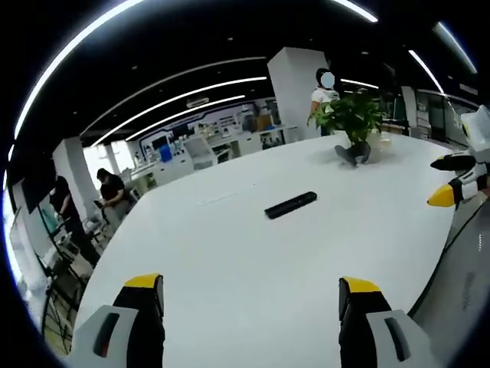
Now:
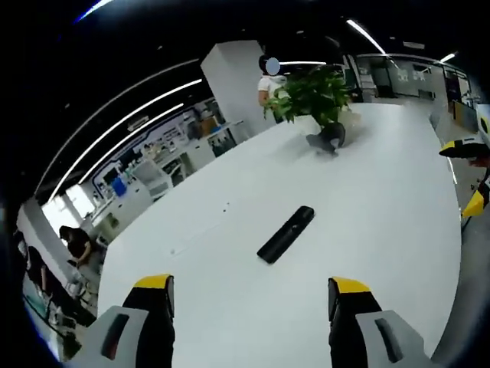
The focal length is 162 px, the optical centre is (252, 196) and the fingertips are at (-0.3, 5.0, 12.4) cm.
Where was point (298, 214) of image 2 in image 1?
[305, 195]
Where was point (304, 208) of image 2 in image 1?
[310, 193]
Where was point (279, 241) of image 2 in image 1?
[283, 207]
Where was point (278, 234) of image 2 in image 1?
[284, 203]
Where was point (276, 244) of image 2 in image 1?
[280, 209]
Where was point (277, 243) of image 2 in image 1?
[281, 208]
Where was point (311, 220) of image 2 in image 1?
[312, 201]
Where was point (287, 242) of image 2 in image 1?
[288, 209]
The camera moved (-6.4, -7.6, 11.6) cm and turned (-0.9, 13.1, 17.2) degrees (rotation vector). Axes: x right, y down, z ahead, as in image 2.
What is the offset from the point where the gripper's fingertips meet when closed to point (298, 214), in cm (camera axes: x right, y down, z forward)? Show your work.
Match in image 1: (305, 195)
Lens distortion: small
Without the rotation = (305, 195) rotated by (0.9, -13.1, -17.2) degrees = (264, 183)
Shift in x = 264 - 298 = -34 px
Pixels from centre = 264 - 252 = 12 px
Depth = (focal length * move right - pixels from centre * move ahead) / shift = (162 * (-6.4) - 12 * 11.6) / (-34) = (-1036.8 - 139.2) / (-34) = -1176 / (-34) = 34.6 cm
Right of the camera ≈ 10.2 cm
Down from the camera ≈ 4.0 cm
Offset = (right, down, depth) - fingertips = (10.2, 4.0, 34.6) - (-0.3, 5.0, 12.4) = (10.5, -1.0, 22.2) cm
Would the fingertips close on that exact spot? no
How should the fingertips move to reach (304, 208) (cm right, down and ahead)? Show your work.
Match in image 1: (310, 193)
Lens distortion: small
Without the rotation = (310, 193) rotated by (0.9, -13.1, -17.2) degrees = (268, 180)
Shift in x = 268 - 304 = -36 px
Pixels from centre = 268 - 252 = 16 px
Depth = (focal length * move right - pixels from centre * move ahead) / shift = (162 * (-6.4) - 16 * 11.6) / (-36) = (-1036.8 - 185.6) / (-36) = -1222.4 / (-36) = 34.0 cm
Right of the camera ≈ 11.2 cm
Down from the camera ≈ 2.6 cm
Offset = (right, down, depth) - fingertips = (11.2, 2.6, 34.0) - (-0.3, 5.0, 12.4) = (11.5, -2.4, 21.6) cm
Would the fingertips close on that exact spot? no
